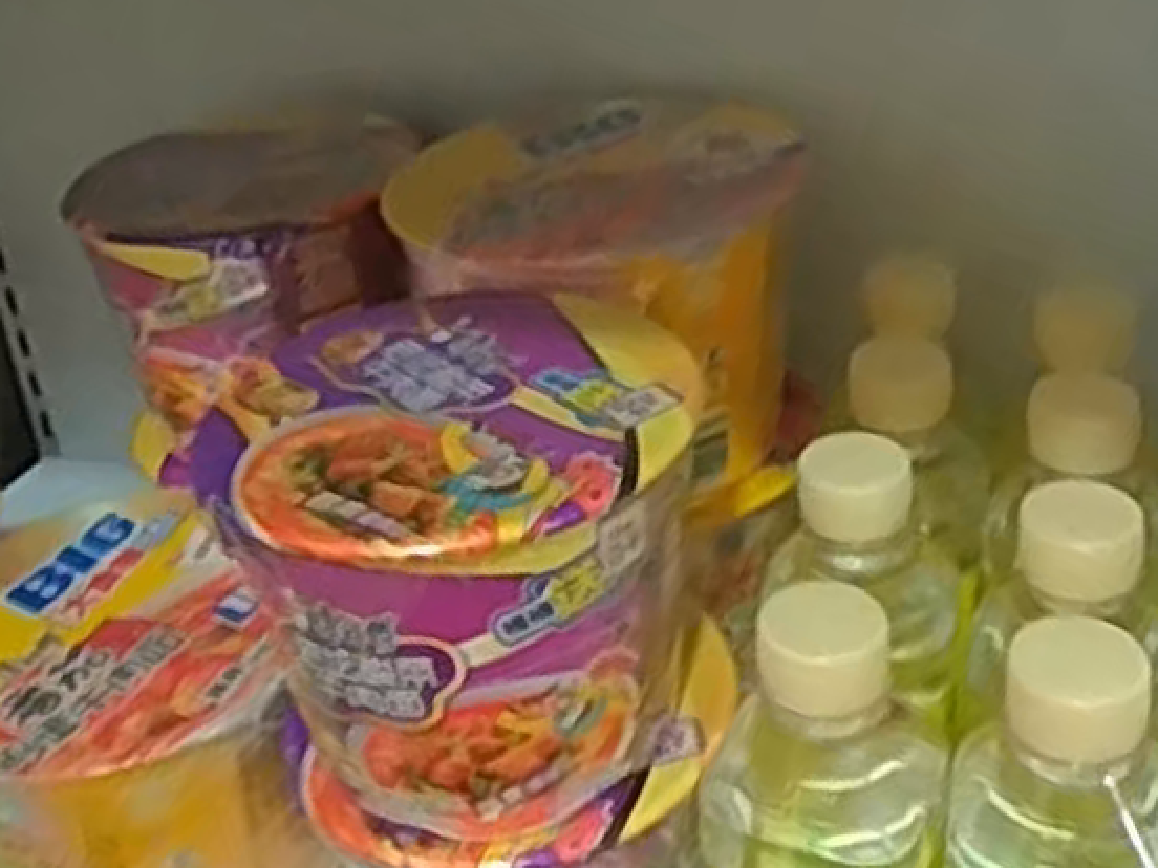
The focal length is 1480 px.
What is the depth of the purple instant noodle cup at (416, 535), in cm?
42.0
